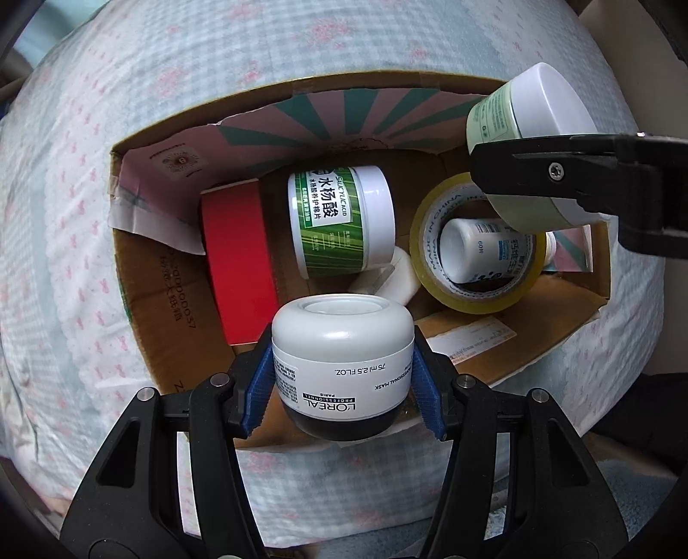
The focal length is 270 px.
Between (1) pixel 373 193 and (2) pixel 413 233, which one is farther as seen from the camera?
(2) pixel 413 233

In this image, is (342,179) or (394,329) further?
(342,179)

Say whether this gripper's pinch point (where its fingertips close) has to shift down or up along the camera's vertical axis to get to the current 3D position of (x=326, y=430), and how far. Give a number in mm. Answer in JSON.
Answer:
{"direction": "down", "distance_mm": 25}

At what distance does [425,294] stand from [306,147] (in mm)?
143

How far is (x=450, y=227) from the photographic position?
0.550 feet

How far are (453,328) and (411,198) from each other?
0.11 m

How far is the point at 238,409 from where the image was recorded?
0.218ft

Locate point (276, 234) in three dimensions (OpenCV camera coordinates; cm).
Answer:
(-5.0, -2.2, 19.4)

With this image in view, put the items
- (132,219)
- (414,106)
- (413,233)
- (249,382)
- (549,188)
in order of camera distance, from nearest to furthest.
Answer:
1. (549,188)
2. (249,382)
3. (132,219)
4. (414,106)
5. (413,233)

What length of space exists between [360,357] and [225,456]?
0.162ft

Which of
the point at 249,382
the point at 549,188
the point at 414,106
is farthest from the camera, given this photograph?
the point at 414,106

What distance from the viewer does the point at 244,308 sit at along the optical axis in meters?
0.16

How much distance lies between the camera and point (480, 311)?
158mm

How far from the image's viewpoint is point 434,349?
0.512ft

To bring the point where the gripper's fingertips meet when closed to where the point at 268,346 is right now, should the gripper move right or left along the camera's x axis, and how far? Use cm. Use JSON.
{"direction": "left", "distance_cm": 2.9}

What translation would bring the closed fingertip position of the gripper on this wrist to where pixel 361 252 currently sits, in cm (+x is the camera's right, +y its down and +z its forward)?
(1.0, -4.1, 1.4)

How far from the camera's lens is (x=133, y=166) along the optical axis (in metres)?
0.10

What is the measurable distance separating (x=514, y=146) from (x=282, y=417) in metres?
0.16

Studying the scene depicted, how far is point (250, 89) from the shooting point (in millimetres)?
98

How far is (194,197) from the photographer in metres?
0.17

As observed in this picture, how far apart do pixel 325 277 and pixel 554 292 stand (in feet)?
0.63

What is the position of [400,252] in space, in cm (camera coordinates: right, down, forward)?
(4.1, -0.8, 18.8)

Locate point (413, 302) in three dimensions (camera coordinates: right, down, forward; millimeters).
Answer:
(56, 31, 204)

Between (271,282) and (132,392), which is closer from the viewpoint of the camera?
(271,282)

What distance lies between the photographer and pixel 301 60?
18.8 cm

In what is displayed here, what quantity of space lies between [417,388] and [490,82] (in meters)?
0.17

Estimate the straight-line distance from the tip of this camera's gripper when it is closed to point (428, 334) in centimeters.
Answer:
7.5
